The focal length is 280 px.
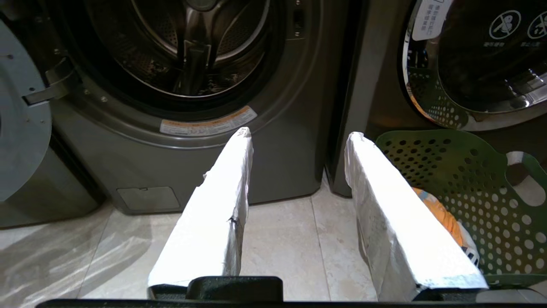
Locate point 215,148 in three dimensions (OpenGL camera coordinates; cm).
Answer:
(-14.3, 2.2, -69.5)

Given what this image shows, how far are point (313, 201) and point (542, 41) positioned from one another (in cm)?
64.1

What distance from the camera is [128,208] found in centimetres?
85.5

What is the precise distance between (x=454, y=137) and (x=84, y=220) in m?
1.090

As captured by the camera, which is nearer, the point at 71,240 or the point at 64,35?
the point at 64,35

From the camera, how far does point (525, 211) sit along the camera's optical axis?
1.905ft

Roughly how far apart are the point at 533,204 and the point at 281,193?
0.593 meters

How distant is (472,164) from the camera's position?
69.2cm

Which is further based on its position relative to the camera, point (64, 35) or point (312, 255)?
point (312, 255)

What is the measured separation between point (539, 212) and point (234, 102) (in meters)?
0.669

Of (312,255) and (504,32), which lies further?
(312,255)

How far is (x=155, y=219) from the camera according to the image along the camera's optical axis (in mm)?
863

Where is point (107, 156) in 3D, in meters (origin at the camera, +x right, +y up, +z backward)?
(-0.417, 0.002, -0.698)

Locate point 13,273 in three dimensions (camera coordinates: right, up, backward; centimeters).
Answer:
(-72.1, -32.4, -77.3)

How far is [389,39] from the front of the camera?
535 mm

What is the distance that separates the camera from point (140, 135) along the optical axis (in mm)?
651

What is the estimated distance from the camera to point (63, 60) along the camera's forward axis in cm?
51.0

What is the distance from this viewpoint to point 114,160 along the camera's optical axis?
0.704m

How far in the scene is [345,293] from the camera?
2.304ft

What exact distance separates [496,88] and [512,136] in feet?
0.600

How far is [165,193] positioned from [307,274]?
0.458 m
